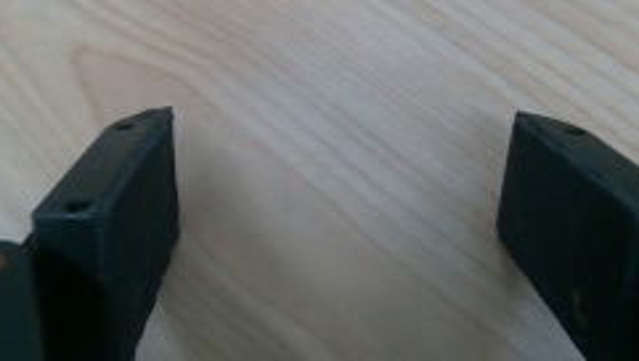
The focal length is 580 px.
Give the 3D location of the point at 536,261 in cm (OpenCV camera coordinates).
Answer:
(3.1, 1.1, 8.5)

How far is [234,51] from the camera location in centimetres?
12.0

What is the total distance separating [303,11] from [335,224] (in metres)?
0.05

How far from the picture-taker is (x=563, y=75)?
0.12 metres

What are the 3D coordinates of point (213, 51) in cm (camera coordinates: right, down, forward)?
(-2.3, -2.7, 12.0)

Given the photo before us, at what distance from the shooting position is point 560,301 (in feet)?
0.26

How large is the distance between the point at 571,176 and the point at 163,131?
5.6 cm

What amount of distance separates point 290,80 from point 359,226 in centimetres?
3.4

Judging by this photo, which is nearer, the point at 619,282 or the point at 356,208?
the point at 619,282

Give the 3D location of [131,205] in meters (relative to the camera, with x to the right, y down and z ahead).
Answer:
(-0.023, 0.003, 0.070)

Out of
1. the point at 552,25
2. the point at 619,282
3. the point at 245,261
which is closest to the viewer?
the point at 619,282

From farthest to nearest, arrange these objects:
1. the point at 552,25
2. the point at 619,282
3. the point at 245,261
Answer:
the point at 552,25, the point at 245,261, the point at 619,282

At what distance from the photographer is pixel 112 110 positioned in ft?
0.37

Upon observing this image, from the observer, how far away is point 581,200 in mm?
74

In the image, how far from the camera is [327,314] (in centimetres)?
10.2

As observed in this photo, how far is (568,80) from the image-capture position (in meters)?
0.12

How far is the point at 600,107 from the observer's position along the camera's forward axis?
4.71 inches

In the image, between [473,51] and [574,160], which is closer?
[574,160]

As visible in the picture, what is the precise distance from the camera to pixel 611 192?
69 mm

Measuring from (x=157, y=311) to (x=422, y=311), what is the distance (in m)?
0.05

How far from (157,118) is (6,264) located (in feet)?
0.10

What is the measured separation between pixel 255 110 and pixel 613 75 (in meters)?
0.07

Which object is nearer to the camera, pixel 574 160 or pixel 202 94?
pixel 574 160
